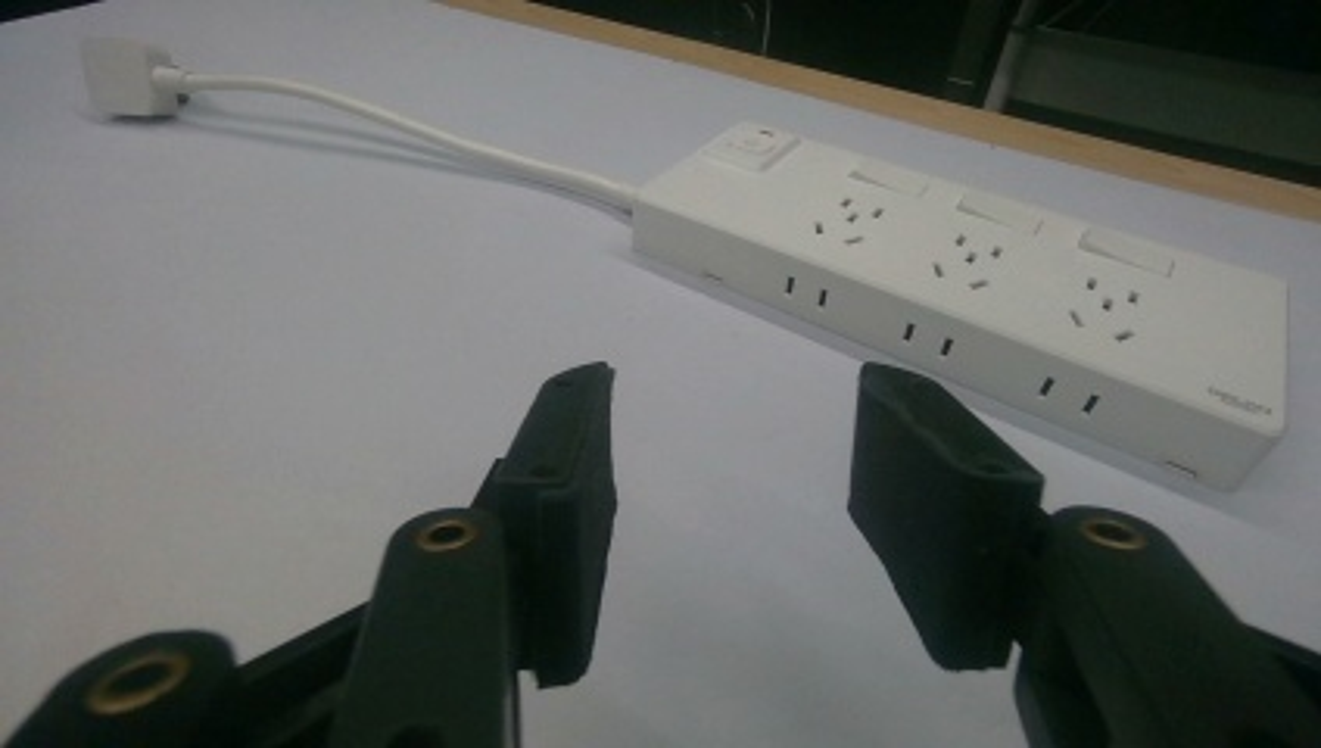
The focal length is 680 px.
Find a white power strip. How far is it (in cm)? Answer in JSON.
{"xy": [1116, 335], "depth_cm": 20.2}
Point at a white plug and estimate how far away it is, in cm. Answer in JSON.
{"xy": [123, 60], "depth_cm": 33.3}
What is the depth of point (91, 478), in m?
0.18
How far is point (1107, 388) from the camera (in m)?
0.19
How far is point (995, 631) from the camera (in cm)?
7.5
